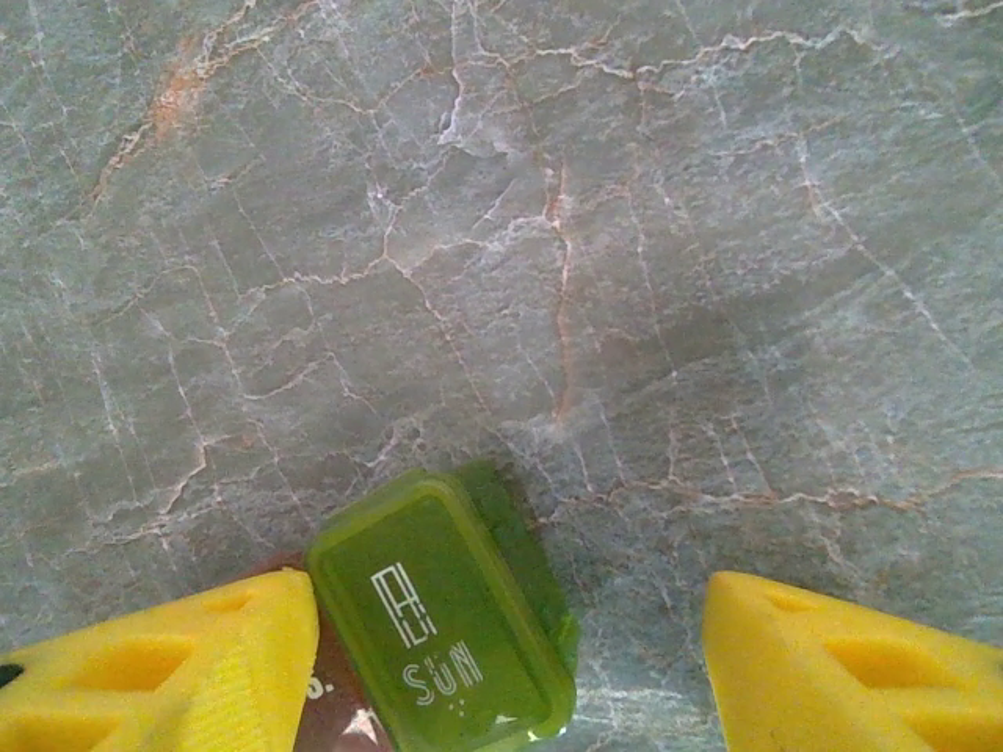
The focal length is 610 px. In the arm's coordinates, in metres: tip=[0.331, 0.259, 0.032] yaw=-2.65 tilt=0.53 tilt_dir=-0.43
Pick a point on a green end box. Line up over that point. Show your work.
Green end box: at (441, 594)
Where the gripper would land: (514, 596)
Gap right in the picture ≈ -0.011 m
Gap up in the picture ≈ 0.000 m
Picture right, in the arm's axes = (cos(yaw), sin(yaw)) = (cos(-2.65), sin(-2.65)) = (-0.882, -0.472)
Picture up, in the arm's axes = (-sin(yaw), cos(yaw)) = (0.472, -0.882)
Move = gap right * picture right + gap up * picture up = -0.011 * (-0.882, -0.472) + 0.000 * (0.472, -0.882) = (0.010, 0.005) m
Goal = tip + move = (0.331, 0.259) + (0.010, 0.005) = (0.341, 0.264) m
Length of the move = sqrt(0.010^2 + 0.005^2) = 0.011 m
Lined up before moving (within 0.02 m)? 0.011 < 0.02, so yes
